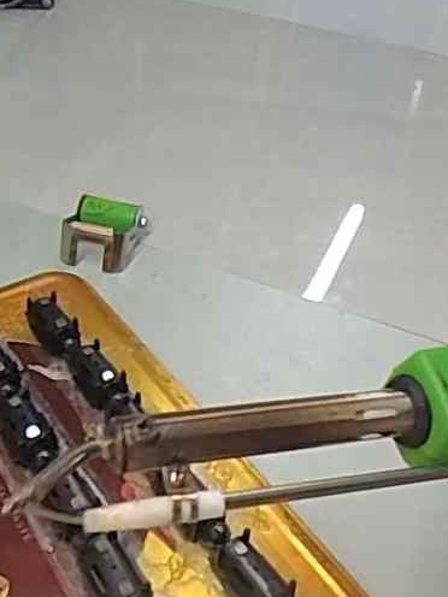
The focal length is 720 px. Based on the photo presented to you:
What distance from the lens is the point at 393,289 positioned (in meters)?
0.403

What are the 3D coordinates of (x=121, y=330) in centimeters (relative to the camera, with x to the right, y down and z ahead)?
(-4.9, 1.5, 34.0)

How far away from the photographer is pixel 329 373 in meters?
0.349

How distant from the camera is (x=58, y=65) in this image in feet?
1.999

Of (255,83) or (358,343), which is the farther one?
(255,83)

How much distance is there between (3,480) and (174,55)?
467mm

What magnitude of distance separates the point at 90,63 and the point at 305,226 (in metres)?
0.292

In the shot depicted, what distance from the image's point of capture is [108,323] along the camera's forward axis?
342 mm

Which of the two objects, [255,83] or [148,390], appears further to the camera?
[255,83]

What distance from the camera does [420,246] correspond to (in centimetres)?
43.7

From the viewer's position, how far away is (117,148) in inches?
19.93

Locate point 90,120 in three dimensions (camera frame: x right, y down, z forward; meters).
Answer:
(-0.100, -0.134, 0.534)

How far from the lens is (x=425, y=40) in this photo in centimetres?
123.5

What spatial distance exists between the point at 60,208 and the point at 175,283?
0.321 ft

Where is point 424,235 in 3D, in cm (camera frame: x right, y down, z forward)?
(12.5, -3.9, 44.5)

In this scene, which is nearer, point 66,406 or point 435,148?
point 66,406

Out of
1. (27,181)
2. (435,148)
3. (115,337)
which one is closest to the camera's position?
(115,337)

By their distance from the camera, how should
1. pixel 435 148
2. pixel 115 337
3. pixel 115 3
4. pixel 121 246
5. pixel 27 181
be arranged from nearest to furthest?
pixel 115 337, pixel 121 246, pixel 27 181, pixel 435 148, pixel 115 3

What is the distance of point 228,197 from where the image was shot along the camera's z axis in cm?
46.7

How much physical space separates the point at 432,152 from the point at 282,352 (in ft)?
0.818

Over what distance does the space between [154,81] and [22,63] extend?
0.116 metres

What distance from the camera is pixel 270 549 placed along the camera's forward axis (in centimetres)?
25.8

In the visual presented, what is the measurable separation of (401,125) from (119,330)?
0.327 meters
